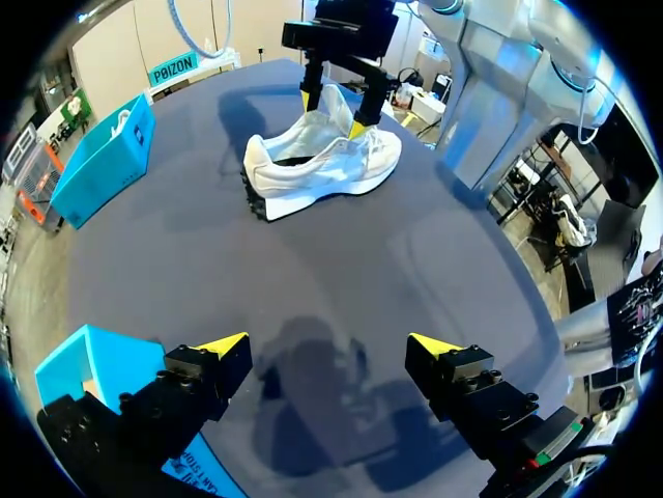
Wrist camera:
Tell me how far into the scene the spot at pixel x=452, y=338 sits, measured from the camera. I need it in cm. Approx. 26.5 cm
Camera distance of the spot at pixel x=421, y=297 in cm? Approx. 29.0 cm
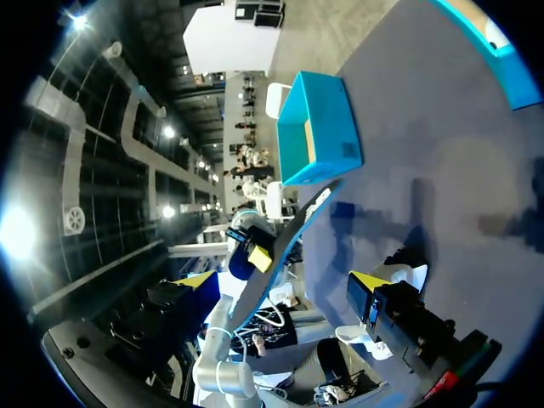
Tell me how far into the scene the spot at pixel x=245, y=110 sits, measured from the camera. I need it in cm. Approx. 651.3 cm
Camera distance of the spot at pixel x=421, y=134 in cm? Approx. 23.8 cm
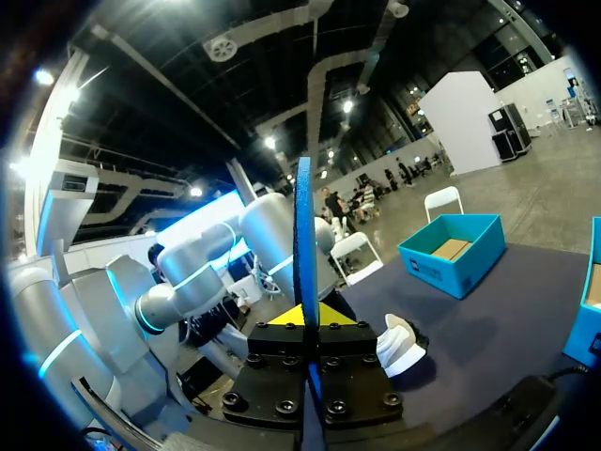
Tell me how far into the scene the spot at pixel x=233, y=376 sits, measured from the camera. I need it in cm. Approx. 135.9 cm
Camera distance of the spot at pixel x=423, y=219 in cm? Approx. 356.6 cm
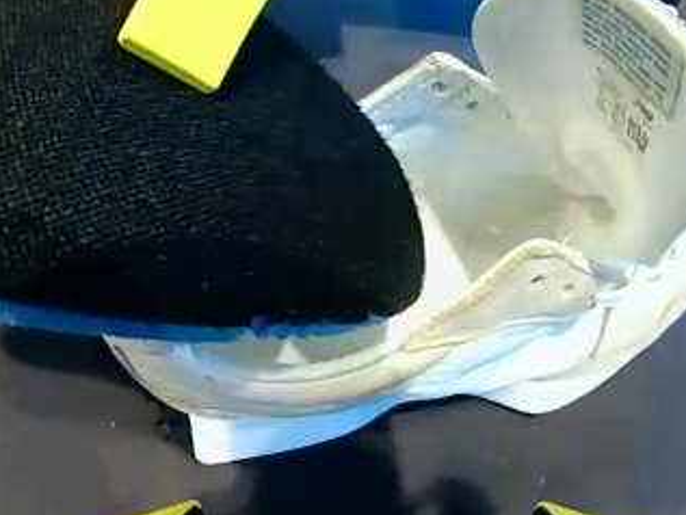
Tell me how far into the scene the spot at pixel x=306, y=347 sits, measured from the camera. I need it in cm. Approx. 12.0 cm
Camera distance of the spot at pixel x=321, y=53 in cm? Approx. 32.1 cm
